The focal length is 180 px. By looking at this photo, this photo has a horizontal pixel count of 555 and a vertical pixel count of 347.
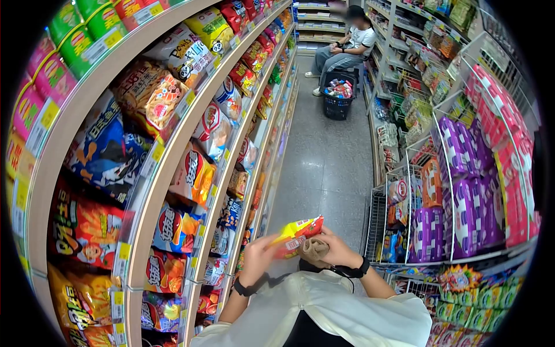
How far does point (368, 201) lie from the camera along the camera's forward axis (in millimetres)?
1403

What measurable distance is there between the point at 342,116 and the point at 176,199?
173.4 cm

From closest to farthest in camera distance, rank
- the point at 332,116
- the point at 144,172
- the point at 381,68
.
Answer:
the point at 144,172 → the point at 381,68 → the point at 332,116

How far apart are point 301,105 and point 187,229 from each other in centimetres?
195.4

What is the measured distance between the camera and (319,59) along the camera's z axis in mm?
1878

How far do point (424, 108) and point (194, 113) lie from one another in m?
1.38

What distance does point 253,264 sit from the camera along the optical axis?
35.1cm

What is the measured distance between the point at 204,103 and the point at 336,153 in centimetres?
146.8

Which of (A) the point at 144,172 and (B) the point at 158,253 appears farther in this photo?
(B) the point at 158,253

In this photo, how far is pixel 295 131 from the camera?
74.40 inches

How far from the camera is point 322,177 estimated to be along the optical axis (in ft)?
5.17

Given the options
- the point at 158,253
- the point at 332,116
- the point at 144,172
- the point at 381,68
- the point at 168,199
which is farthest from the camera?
the point at 332,116

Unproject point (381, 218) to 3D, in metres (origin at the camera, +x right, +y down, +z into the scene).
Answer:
(0.891, 0.400, 1.263)

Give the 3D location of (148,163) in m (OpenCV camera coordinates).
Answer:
(-0.260, -0.015, 0.293)

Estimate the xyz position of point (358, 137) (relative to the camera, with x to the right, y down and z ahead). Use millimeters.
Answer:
(859, -350, 1693)

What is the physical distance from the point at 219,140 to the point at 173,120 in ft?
0.75

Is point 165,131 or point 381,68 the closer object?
point 165,131

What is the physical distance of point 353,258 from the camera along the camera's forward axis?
1.154 feet

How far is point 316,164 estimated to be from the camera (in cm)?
163.8

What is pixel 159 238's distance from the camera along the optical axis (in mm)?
382

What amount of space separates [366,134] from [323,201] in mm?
888

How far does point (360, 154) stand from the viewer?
162.1cm

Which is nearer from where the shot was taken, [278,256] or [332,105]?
[278,256]
